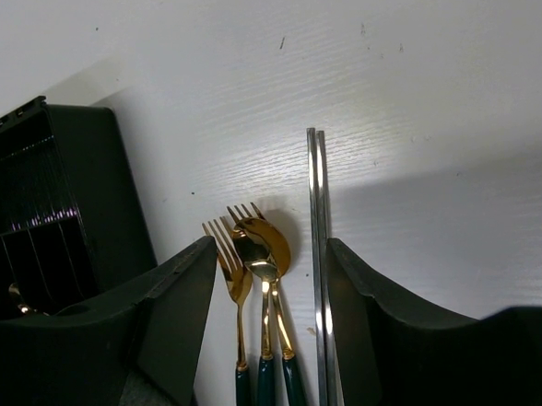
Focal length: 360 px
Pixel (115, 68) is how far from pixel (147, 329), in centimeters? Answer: Around 24.6 centimeters.
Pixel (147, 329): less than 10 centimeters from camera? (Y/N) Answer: Y.
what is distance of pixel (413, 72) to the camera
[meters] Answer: Roughly 0.178 meters.
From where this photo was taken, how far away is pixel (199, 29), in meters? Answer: 0.231 meters.
